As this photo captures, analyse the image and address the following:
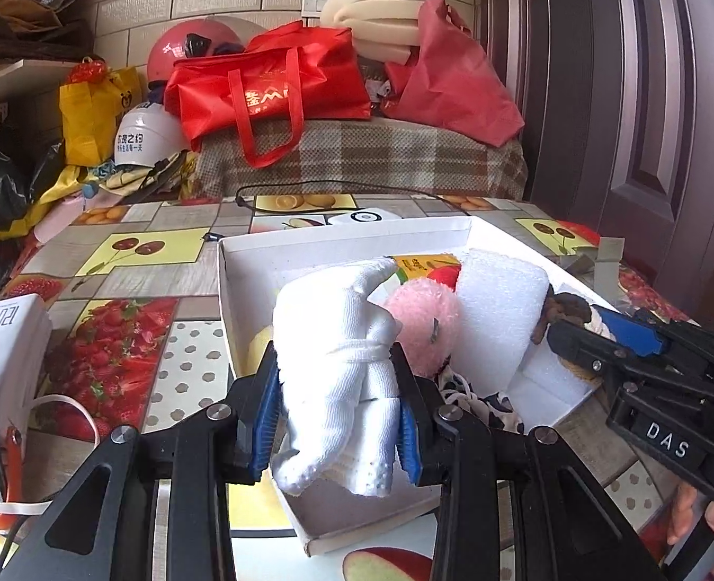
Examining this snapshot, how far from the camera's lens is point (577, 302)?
16.8cm

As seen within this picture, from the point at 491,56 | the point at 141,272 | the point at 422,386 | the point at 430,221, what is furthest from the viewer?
the point at 491,56

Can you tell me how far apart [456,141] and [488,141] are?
0.068 meters

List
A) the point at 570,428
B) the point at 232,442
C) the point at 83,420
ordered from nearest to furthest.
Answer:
the point at 232,442, the point at 83,420, the point at 570,428

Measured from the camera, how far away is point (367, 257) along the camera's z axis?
33.1cm

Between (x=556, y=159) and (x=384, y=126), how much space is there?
1.478ft

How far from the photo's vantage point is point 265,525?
0.390ft

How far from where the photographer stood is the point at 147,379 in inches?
7.06

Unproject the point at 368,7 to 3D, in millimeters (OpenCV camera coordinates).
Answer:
(37, -591, 495)

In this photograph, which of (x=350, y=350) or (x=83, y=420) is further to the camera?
(x=83, y=420)

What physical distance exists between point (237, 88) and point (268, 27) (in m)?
0.402

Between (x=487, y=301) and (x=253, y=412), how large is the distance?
127mm

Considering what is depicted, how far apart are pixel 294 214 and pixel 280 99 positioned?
234 mm

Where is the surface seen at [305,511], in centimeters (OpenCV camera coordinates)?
(-2.2, 10.4, 12.6)

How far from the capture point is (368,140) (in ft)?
1.934

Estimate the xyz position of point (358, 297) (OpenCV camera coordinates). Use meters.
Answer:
(0.001, 0.002, 0.097)

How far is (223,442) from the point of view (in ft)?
0.224

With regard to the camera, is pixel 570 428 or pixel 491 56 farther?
pixel 491 56

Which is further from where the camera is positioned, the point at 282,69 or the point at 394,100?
the point at 394,100

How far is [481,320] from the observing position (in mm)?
163

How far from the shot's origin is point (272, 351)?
0.103 m

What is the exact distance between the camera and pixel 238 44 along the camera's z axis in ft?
1.815
